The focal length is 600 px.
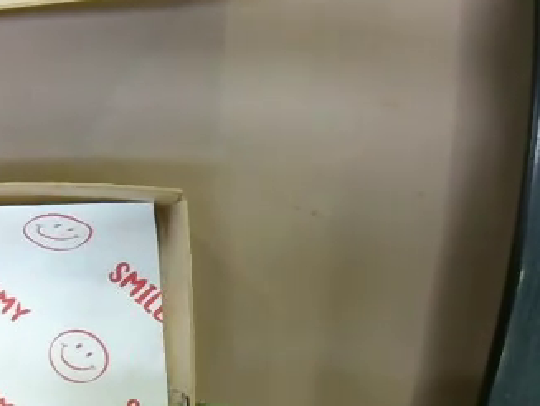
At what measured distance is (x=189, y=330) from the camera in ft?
0.503

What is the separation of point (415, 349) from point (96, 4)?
0.429 ft

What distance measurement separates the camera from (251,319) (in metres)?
0.166

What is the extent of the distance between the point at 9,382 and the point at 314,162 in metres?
0.107

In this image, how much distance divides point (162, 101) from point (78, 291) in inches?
2.14

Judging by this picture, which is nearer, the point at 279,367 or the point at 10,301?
the point at 10,301

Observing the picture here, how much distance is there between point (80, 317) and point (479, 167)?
0.384ft

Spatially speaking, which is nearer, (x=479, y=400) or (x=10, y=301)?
(x=10, y=301)

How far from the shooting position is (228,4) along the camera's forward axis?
0.148 meters

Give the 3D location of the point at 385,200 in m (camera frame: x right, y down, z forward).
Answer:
(0.031, -0.001, 0.161)

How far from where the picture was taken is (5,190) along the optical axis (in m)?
0.144

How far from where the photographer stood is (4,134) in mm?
151

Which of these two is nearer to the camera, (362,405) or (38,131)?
(38,131)

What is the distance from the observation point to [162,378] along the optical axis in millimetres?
164

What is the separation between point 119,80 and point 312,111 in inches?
1.98

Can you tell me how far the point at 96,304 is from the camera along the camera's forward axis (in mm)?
153

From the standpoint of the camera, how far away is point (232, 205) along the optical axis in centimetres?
15.9

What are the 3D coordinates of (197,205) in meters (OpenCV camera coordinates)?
(-0.019, 0.001, 0.158)

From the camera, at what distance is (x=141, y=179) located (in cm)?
15.6

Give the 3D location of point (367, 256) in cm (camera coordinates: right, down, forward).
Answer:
(2.7, 1.4, 16.4)

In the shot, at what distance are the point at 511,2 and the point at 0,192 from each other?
0.480 ft
